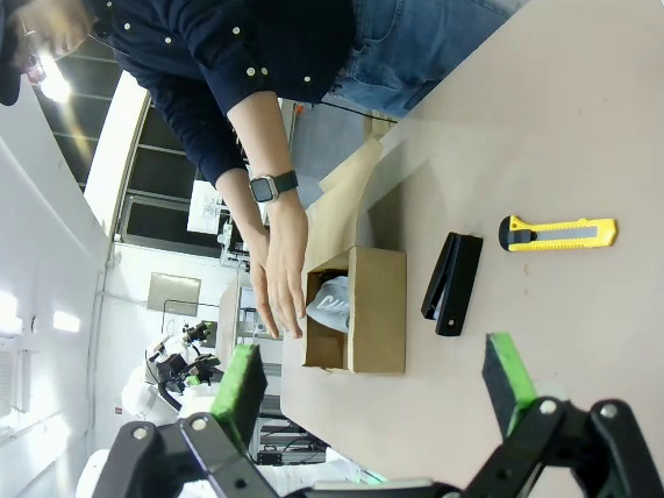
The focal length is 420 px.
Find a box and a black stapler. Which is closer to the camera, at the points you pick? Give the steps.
Box: at (372, 346), depth ≈ 57.4 cm
Black stapler: at (450, 287), depth ≈ 46.7 cm
Comparison: 46.7 < 57.4
Answer: black stapler
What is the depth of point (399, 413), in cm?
57.6
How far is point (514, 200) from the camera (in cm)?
43.3
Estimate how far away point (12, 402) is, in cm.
223.9
